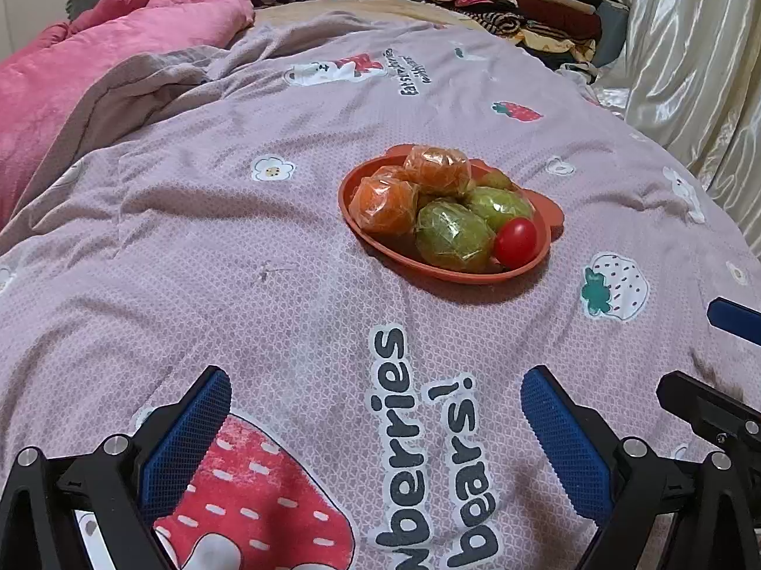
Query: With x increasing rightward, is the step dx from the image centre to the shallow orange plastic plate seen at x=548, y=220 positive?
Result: yes
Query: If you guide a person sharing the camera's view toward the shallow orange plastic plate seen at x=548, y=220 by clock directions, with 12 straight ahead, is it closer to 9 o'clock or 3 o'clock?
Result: 3 o'clock
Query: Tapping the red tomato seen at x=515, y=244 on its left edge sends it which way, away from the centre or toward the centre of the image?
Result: away from the centre
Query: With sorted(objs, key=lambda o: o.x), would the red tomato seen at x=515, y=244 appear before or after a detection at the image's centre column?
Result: after
